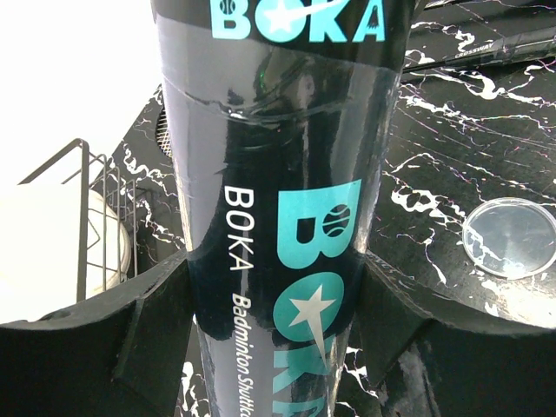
Seen from the camera, of the surface at (x=57, y=248) and the surface at (x=274, y=155) the further one is the surface at (x=57, y=248).
Straight-line distance, the surface at (x=57, y=248) to the surface at (x=539, y=80): 55 centimetres.
The depth of the surface at (x=101, y=187) is 61 centimetres.
Along the camera's viewing axis, the surface at (x=539, y=80) is 30 centimetres out.
The z-distance from the camera to the surface at (x=233, y=135) is 8 centimetres.
The distance between the lens and the surface at (x=376, y=49) is 7 centimetres.
From where the picture was taken, the surface at (x=413, y=55) is about 38 centimetres away.
